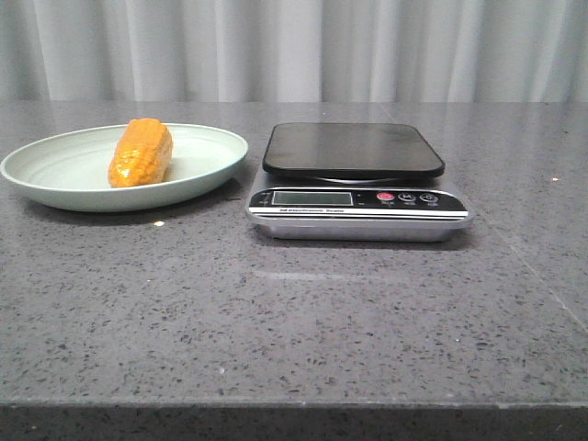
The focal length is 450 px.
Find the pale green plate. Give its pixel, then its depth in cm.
(70, 169), 42.5 cm
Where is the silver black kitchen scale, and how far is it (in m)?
(353, 182), 0.331 m
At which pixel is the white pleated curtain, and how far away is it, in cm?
(51, 50), 73.6 cm
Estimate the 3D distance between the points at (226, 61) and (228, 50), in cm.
1.7
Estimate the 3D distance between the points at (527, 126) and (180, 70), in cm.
61.1
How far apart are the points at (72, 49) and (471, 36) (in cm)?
65.0
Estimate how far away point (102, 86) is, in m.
0.80
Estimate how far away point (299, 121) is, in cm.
77.7
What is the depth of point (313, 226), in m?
0.28
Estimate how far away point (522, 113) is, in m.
0.78
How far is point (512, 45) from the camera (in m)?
0.79
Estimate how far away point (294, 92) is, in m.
0.76
